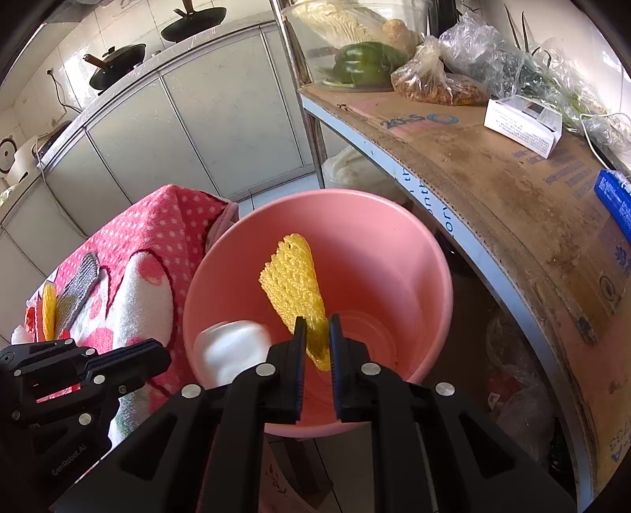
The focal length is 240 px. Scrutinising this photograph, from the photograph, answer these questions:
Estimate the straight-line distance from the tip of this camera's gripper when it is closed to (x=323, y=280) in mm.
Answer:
214

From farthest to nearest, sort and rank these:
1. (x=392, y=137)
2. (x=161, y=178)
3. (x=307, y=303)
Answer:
(x=161, y=178) > (x=392, y=137) > (x=307, y=303)

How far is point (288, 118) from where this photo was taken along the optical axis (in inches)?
33.40

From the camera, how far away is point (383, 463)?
0.131 feet

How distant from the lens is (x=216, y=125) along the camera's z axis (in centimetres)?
77.4

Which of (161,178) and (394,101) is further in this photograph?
(161,178)

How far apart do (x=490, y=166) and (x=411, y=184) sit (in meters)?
0.074

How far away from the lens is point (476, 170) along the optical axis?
12.6cm

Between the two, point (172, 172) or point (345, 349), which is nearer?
point (345, 349)

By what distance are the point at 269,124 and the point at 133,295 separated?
890 millimetres

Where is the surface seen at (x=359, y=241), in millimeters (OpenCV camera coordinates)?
(48, -22, 273)

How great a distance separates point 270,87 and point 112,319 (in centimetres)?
90.0

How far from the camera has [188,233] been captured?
0.267 meters

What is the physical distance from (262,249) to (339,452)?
351 millimetres

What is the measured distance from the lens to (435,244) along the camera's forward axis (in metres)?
0.172

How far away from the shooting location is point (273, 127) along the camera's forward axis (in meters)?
0.856

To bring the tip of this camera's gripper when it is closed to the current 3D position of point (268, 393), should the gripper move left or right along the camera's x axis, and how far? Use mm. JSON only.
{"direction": "left", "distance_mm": 17}

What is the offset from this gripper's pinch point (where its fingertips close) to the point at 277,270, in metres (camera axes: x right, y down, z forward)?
(-0.025, -0.030, 0.019)

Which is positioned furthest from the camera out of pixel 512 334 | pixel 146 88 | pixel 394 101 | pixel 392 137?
pixel 146 88

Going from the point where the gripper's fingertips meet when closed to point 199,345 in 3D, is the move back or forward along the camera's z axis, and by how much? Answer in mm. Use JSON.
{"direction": "forward", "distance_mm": 39}

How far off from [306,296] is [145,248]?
180 millimetres

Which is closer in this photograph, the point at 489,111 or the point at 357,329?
the point at 489,111

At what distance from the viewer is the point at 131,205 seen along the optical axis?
856 mm

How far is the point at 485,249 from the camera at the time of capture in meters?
0.111

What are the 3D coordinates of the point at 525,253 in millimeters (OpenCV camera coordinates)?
(103, -3, 87)

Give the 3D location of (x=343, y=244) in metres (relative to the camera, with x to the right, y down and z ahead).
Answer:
(0.032, -0.019, 0.286)

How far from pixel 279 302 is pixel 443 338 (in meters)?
0.104
